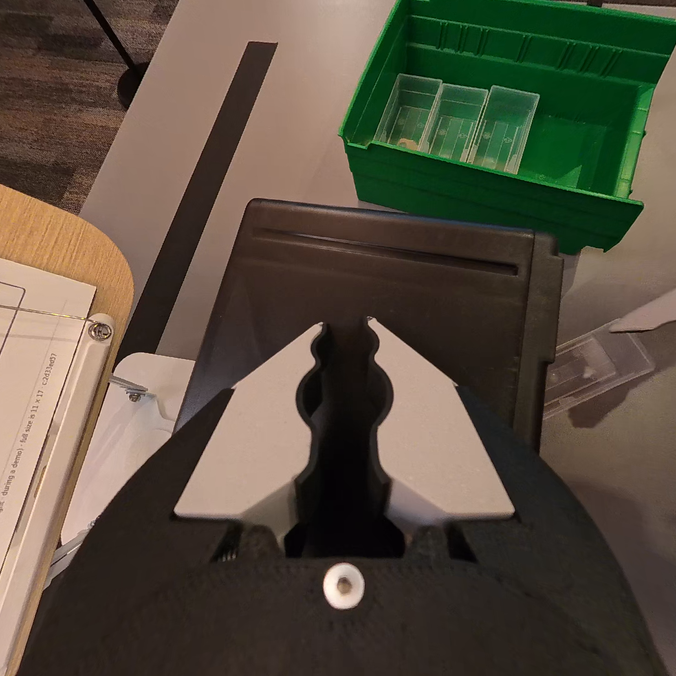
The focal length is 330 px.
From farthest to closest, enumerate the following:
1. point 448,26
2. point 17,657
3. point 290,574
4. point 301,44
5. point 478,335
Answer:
point 301,44
point 448,26
point 17,657
point 478,335
point 290,574

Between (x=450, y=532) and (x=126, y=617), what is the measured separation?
2.08 inches

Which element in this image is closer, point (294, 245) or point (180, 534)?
point (180, 534)

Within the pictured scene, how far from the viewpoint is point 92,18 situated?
1.702 metres

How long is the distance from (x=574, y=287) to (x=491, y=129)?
227mm

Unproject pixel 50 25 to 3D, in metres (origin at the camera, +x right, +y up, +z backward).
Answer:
(-1.385, 1.495, -1.721)

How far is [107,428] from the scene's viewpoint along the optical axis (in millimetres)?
373

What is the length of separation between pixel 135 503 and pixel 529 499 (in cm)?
7.8

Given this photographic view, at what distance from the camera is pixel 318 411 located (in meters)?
0.146

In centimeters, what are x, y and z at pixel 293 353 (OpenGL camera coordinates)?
(-1.5, -0.6, -11.0)

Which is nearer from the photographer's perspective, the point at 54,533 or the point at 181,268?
the point at 54,533

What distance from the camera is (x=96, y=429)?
1.229 ft

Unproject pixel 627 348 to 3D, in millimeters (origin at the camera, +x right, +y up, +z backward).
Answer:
(306, -13, -339)

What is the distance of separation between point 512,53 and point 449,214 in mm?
197

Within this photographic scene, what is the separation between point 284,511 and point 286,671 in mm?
29

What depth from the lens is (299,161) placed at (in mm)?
459

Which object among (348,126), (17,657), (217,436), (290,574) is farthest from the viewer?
(348,126)

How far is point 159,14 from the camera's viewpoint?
165.3 cm

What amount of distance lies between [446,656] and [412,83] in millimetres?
534

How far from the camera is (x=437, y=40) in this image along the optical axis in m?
0.412

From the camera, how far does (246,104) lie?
499 millimetres

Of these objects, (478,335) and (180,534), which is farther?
(478,335)

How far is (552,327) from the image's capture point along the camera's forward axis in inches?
5.67
